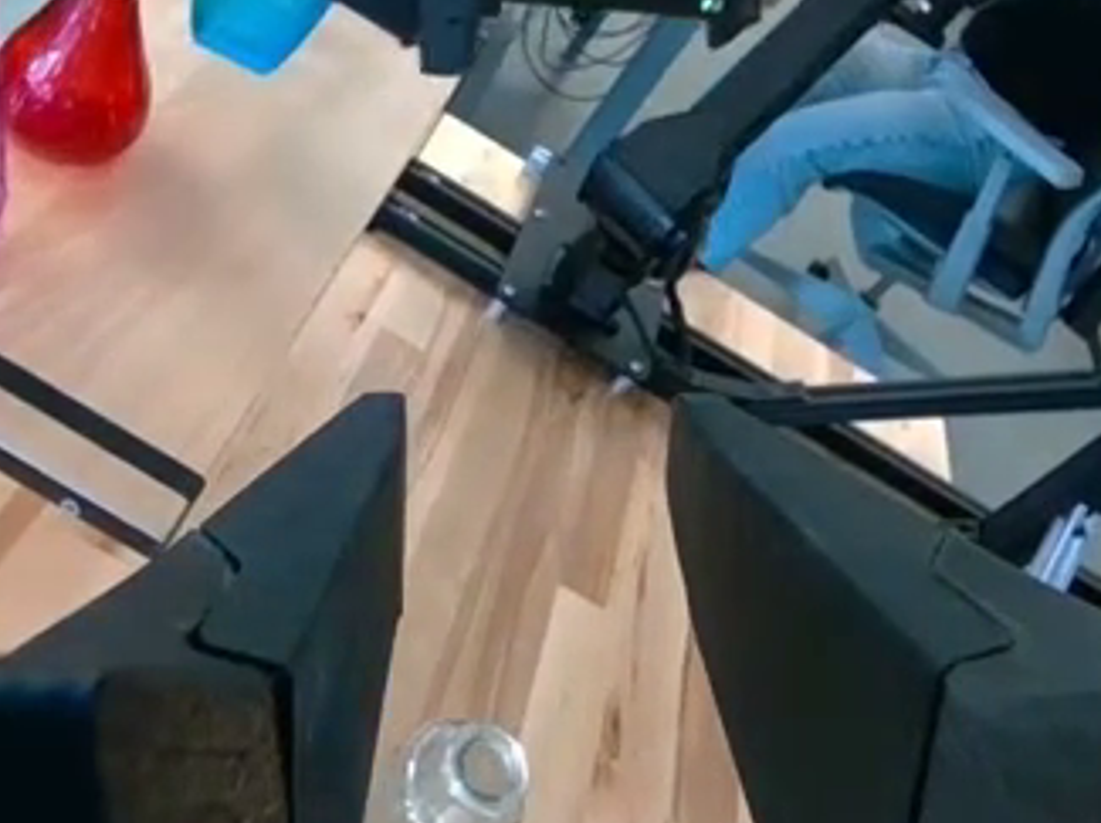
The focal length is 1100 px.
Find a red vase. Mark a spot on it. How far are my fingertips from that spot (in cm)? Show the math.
Where the fingertips would meet: pixel (555, 445), depth: about 11.0 cm
Red vase: pixel (76, 52), depth: about 46.6 cm
Ahead = object depth - fingertip depth = 46.6 - 11.0 = 35.6 cm
Right of the fingertips: about -17.1 cm
Down from the fingertips: about -10.5 cm
Total distance = sqrt(ahead^2 + right^2 + down^2) = sqrt(35.6^2 + (-17.1)^2 + (-10.5)^2) = 40.9 cm
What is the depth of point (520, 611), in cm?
62.5
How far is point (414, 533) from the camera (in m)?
0.628
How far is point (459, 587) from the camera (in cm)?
61.7
